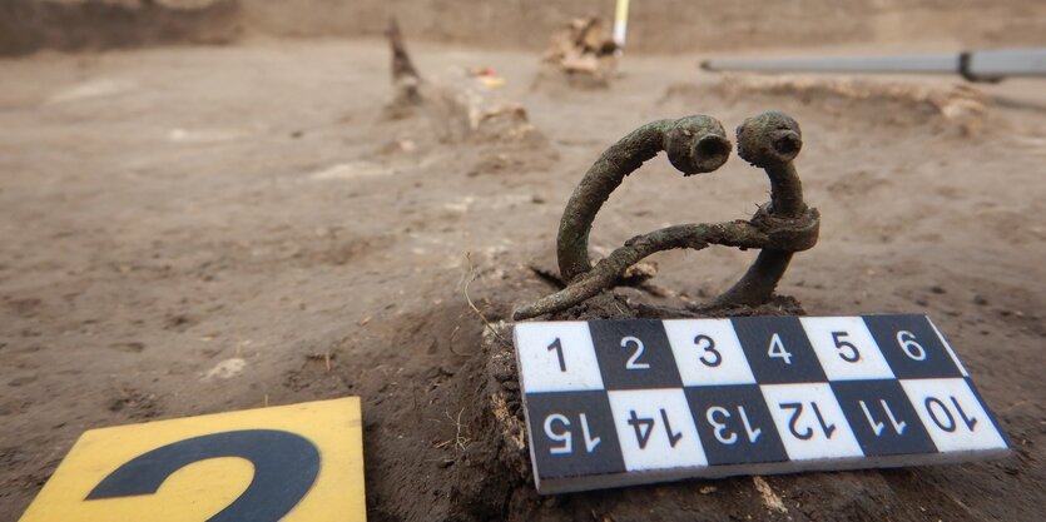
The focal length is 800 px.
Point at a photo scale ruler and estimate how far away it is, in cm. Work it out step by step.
Location: (744, 398)
Edges: (523, 398), (981, 398)
Size in the image = 981 − 523 = 458 px
Real size ≈ 6.1 cm
Distance from the camera = focal length × real size / size in the image = 800 × 6.1 / 458 = 10.7 cm
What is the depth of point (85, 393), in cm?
14.1
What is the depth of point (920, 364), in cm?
11.4
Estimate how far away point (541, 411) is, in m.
0.101
